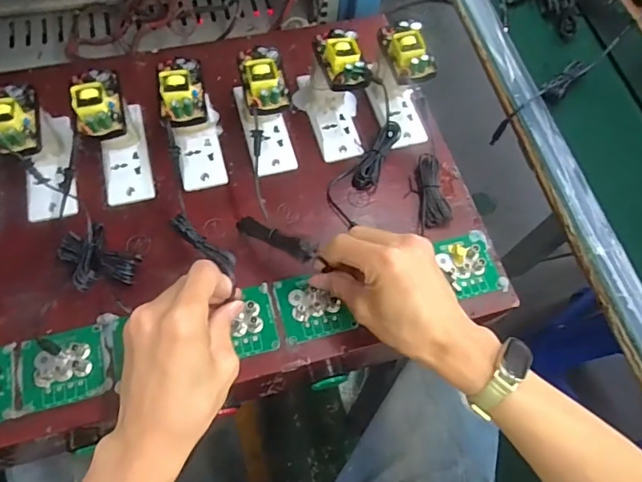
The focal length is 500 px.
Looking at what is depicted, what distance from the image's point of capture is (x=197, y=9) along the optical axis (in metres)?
0.691

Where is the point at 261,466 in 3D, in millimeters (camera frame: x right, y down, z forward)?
(-130, 493, 1088)

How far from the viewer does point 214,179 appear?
1.679 ft

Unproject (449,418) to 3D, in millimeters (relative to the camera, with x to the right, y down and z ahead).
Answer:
(159, 219, 612)

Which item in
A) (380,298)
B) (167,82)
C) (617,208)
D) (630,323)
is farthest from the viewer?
(617,208)

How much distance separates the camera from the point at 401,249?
0.381m

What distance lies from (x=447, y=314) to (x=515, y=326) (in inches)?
34.99

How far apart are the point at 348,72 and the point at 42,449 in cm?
44.1

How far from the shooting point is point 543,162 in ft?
1.825

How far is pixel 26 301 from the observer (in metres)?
0.444

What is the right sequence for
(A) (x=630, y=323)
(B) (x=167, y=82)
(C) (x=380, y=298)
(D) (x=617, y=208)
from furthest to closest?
1. (D) (x=617, y=208)
2. (A) (x=630, y=323)
3. (B) (x=167, y=82)
4. (C) (x=380, y=298)

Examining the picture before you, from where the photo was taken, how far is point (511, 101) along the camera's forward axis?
59.3 cm

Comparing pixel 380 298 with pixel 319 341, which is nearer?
pixel 380 298

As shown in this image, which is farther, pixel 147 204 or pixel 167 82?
pixel 147 204

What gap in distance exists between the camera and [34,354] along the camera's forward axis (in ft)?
1.401

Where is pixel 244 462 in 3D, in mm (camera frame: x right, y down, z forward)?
(-167, 484, 1087)

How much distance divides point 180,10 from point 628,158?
23.97 inches

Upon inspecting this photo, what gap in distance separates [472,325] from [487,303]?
9.0 centimetres

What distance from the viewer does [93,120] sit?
422 millimetres

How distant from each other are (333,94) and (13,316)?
373 mm

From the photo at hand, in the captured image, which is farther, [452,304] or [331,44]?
[331,44]

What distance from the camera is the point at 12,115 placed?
416 millimetres

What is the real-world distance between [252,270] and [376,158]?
0.175 meters
